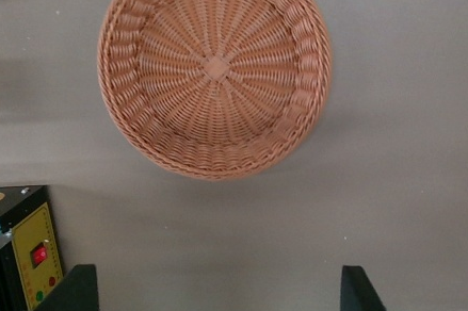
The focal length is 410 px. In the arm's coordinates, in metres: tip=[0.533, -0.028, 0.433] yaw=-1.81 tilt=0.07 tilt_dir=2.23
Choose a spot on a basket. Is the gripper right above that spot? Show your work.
Basket: at (215, 53)
Going straight down, the gripper lands at: (256, 110)
Offset right in the picture ≈ -0.054 m
Offset up in the picture ≈ 0.076 m
Picture right, in the arm's axes = (cos(yaw), sin(yaw)) = (cos(-1.81), sin(-1.81)) = (-0.237, -0.972)
Picture up, in the arm's axes = (-sin(yaw), cos(yaw)) = (0.972, -0.237)
Move = offset right · picture right + offset up · picture up = -0.054 · (-0.237, -0.972) + 0.076 · (0.972, -0.237) = (0.087, 0.034) m
Target = tip + move = (0.533, -0.028) + (0.087, 0.034) = (0.620, 0.006) m
Length of the move = √(0.087² + 0.034²) = 0.093 m
Lined up (within 0.02 m)? 0.093 ≥ 0.02, so no
